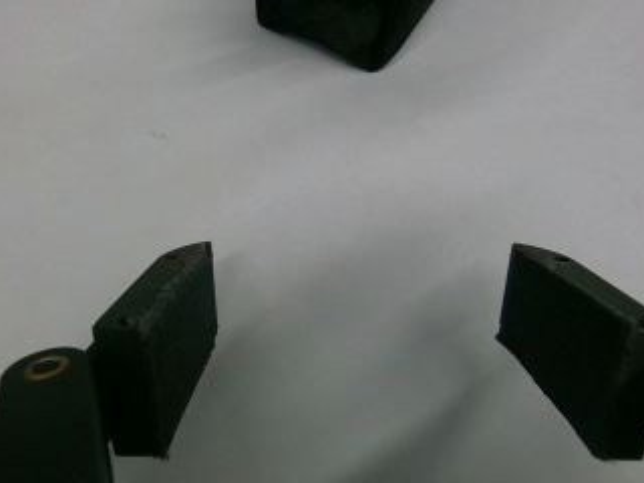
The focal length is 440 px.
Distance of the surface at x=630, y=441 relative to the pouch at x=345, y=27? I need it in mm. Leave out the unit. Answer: 140
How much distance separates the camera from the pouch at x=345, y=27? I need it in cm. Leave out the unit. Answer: 15.0
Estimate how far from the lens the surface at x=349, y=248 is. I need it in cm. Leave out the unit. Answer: 13.0
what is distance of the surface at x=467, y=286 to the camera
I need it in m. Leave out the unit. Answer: 0.124
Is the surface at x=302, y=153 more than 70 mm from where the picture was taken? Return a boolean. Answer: True
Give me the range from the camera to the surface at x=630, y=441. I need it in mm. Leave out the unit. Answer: 70
